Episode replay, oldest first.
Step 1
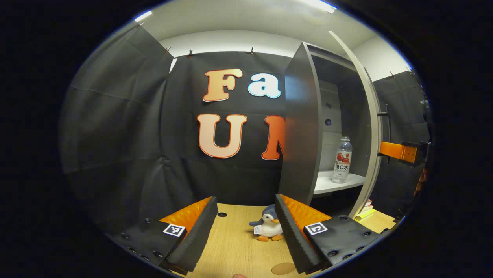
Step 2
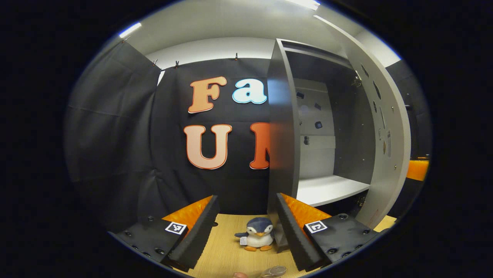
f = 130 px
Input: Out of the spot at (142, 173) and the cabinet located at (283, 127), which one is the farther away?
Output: the spot at (142, 173)
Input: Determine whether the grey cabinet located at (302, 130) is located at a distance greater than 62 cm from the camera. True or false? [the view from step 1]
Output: false
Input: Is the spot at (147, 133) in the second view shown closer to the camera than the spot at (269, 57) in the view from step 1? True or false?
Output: true
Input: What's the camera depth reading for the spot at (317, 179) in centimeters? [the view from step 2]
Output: 49.0 cm
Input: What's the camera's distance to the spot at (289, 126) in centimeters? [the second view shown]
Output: 30.7 cm
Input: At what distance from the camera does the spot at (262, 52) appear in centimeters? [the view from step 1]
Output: 83.7 cm
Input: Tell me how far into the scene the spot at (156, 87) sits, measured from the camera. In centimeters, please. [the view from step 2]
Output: 75.6 cm
